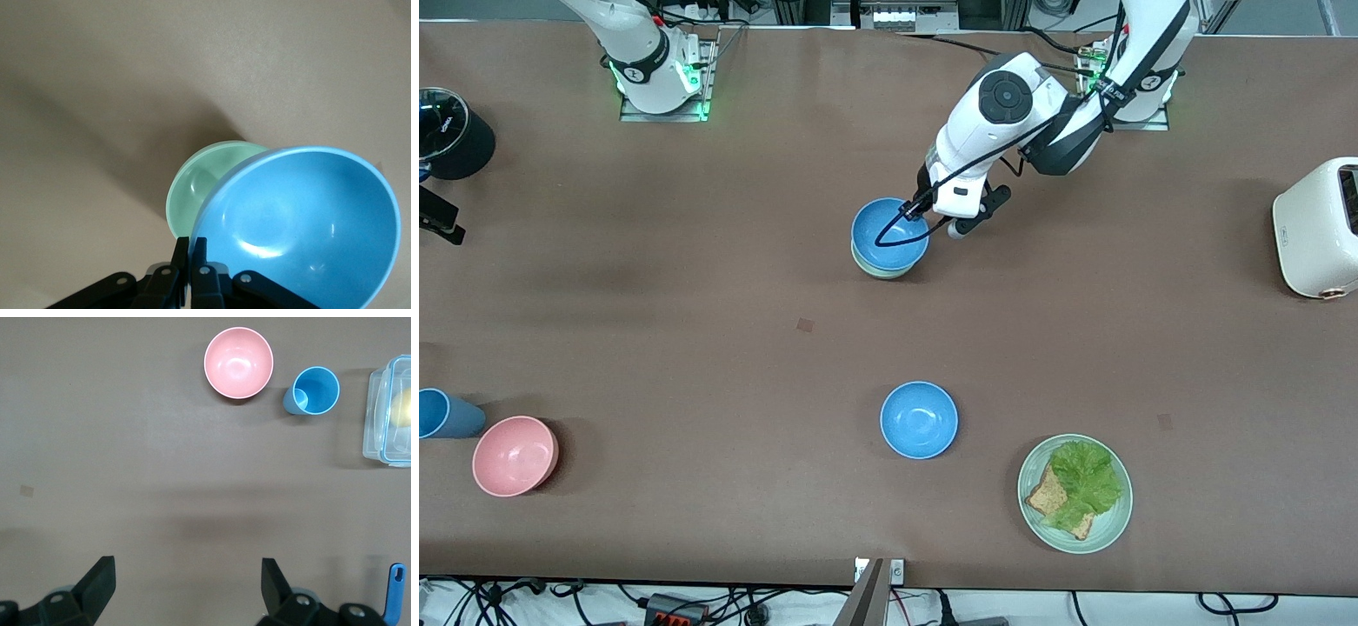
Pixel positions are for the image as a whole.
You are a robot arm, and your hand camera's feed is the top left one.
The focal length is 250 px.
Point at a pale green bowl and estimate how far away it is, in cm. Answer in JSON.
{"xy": [193, 193], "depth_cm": 27.8}
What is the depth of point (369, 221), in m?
0.162
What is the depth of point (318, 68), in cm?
26.8
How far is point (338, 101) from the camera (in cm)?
28.5
